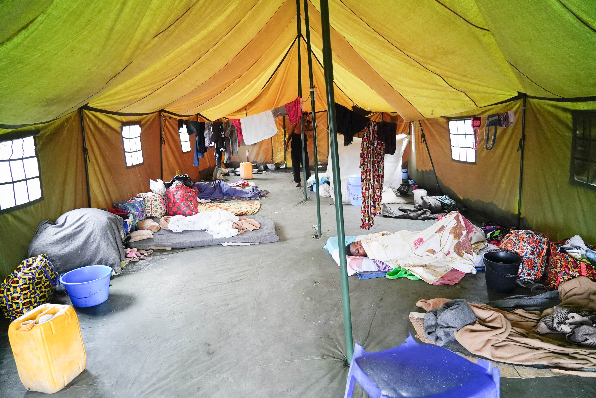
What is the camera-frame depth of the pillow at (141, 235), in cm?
498.4
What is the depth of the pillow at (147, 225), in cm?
534.8
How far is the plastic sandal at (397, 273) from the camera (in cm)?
386.1
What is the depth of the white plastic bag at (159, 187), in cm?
646.5
